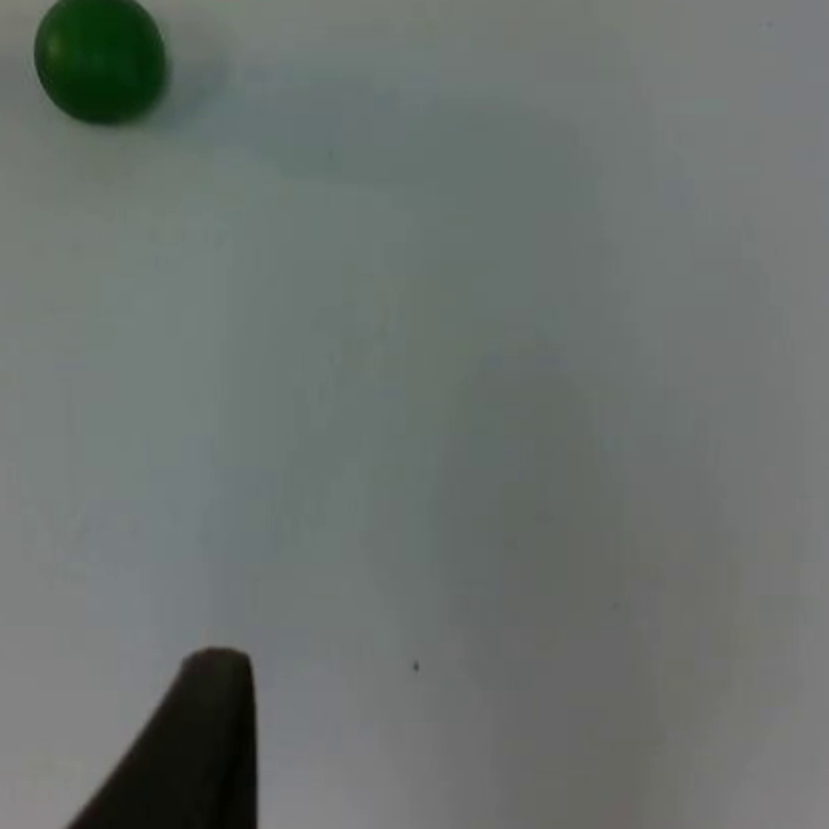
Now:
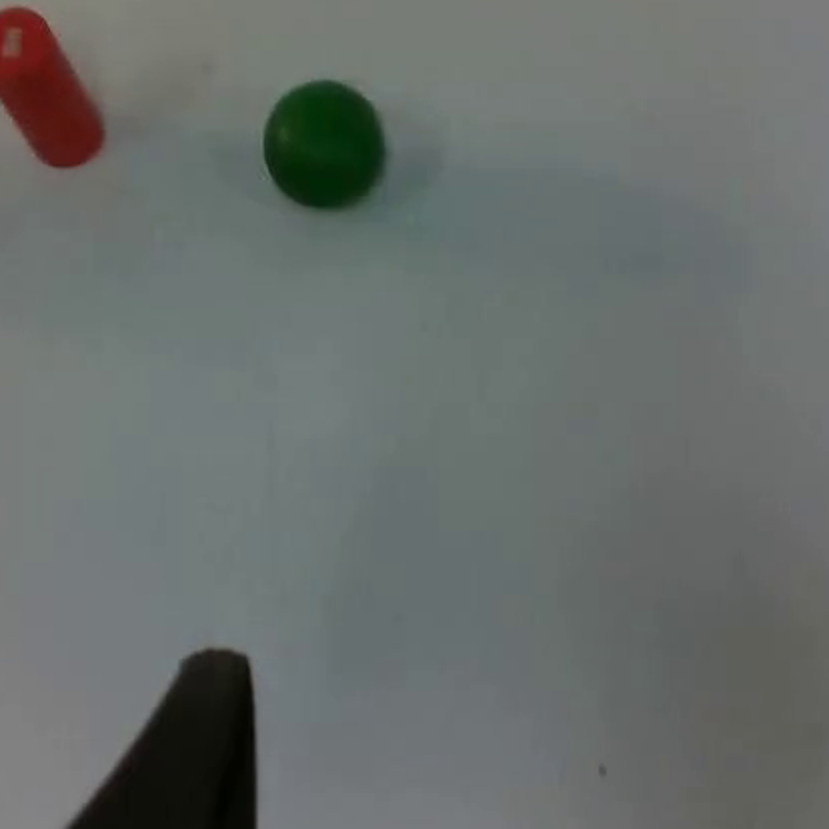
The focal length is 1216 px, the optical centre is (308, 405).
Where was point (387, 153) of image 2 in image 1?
[170, 63]
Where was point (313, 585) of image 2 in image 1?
[124, 518]
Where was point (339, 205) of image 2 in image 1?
[122, 121]
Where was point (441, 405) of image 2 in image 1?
[244, 323]
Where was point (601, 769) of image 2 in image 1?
[423, 672]
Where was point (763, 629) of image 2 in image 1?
[570, 519]
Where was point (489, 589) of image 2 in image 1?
[303, 506]
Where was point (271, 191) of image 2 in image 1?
[47, 109]
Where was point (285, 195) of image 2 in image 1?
[62, 112]
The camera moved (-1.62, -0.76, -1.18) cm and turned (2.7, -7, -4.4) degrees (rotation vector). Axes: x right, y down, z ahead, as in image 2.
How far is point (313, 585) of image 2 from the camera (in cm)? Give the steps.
Same point in image 1: (124, 518)
Lens distortion: small
Corrected for the turn = (124, 518) rotated by (-2.7, 7, 4.4) degrees = (263, 566)
Parallax in x = 263 - 313 = -50 px
Pixels from centre = 263 - 308 = -45 px
Depth = (focal length · move right - pixels from centre · move ahead) / parallax = (1216 · (-1.62) - (-45) · (-1.18)) / (-50) = (-1969.92 - 53.1) / (-50) = -2023.02 / (-50) = 40.5 cm
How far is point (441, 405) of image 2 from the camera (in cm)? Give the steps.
Same point in image 1: (244, 323)
Lens distortion: small
Corrected for the turn = (244, 323) rotated by (-2.7, 7, 4.4) degrees = (397, 381)
Parallax in x = 397 - 441 = -44 px
Pixels from centre = 397 - 308 = 89 px
Depth = (focal length · move right - pixels from centre · move ahead) / parallax = (1216 · (-1.62) - 89 · (-1.18)) / (-44) = (-1969.92 - (-105.02)) / (-44) = -1864.9 / (-44) = 42.4 cm
